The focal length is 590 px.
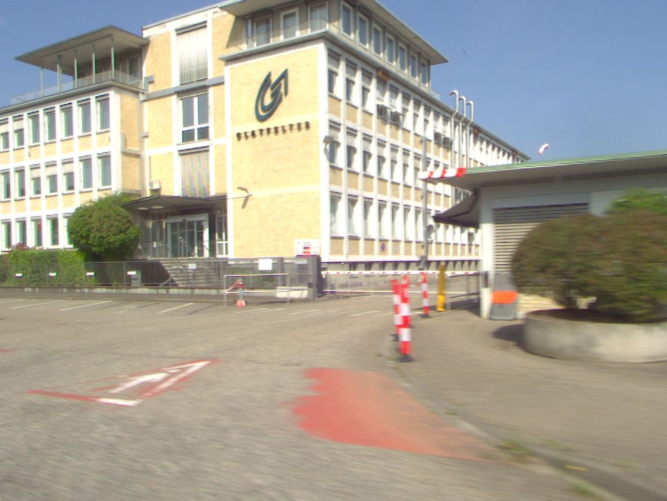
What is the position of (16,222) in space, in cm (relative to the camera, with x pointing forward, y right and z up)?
(4084, -2170, 186)

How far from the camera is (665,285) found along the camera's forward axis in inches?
294

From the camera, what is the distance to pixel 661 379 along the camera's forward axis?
22.8 ft

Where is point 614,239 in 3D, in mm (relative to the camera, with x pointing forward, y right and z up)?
(7848, 3716, 142)

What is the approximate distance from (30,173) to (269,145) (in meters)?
19.6

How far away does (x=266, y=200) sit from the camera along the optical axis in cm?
3040

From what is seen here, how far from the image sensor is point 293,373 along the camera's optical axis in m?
8.01

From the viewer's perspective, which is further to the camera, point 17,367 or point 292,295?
point 292,295

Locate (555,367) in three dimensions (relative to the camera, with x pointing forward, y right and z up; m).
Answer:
(7.81, 2.94, -1.48)

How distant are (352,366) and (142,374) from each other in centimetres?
290

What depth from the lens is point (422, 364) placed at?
27.1 ft

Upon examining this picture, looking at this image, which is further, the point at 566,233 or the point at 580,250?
the point at 566,233

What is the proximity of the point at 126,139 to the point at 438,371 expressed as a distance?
3256cm

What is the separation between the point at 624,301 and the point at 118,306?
17.2m

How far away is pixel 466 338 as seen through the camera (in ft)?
35.6

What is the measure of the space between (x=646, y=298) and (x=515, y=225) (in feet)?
18.1

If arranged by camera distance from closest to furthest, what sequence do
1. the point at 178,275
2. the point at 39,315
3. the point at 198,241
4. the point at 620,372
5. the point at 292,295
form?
the point at 620,372 → the point at 39,315 → the point at 292,295 → the point at 178,275 → the point at 198,241

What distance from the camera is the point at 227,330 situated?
1304 cm

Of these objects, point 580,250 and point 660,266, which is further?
point 580,250

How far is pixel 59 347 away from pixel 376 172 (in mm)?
24207

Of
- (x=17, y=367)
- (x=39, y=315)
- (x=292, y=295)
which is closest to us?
(x=17, y=367)

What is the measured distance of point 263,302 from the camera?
21053 millimetres

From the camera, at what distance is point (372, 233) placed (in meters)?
33.0
